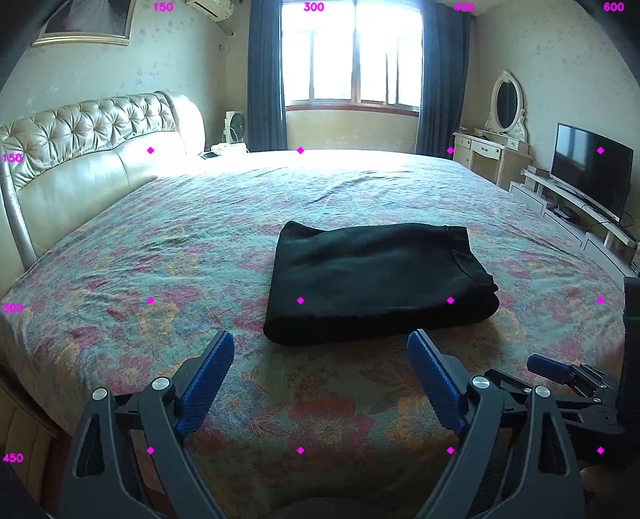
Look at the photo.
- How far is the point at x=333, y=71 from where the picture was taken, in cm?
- 247.8 cm.
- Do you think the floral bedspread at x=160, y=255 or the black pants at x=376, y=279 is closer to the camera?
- The black pants.
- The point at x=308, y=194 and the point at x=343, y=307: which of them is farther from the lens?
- The point at x=308, y=194.
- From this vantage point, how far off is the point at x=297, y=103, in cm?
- 269.0 cm.
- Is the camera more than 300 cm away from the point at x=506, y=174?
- No.
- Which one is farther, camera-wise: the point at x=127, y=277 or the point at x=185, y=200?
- The point at x=185, y=200.
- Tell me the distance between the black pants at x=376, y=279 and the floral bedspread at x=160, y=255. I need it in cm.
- 42.6 cm.
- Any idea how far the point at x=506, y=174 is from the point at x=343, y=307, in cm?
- 250.2 cm.
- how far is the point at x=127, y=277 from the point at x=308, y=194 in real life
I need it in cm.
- 53.7 cm.
